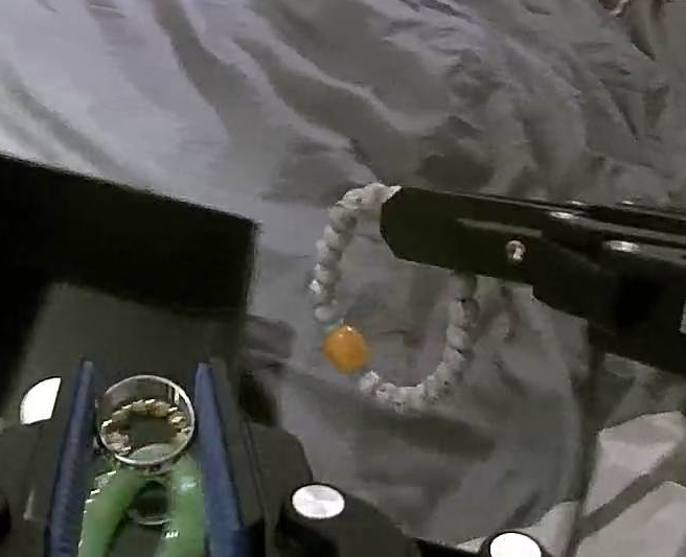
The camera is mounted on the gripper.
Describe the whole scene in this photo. A bracelet of pale, speckled beads with one orange bead hangs from or lies beneath the end of a black bar, above wrinkled grey fabric. At the lower left, blue-edged gripper jaws surround a clear ring-shaped object and a curved green piece. A dark, angular object sits at the left, and a patch of paler cloth shows at the lower right.
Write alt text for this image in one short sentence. A pale beaded bracelet with one orange bead at the end of a black bar, over rumpled grey fabric.
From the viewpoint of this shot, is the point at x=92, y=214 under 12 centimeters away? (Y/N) N.
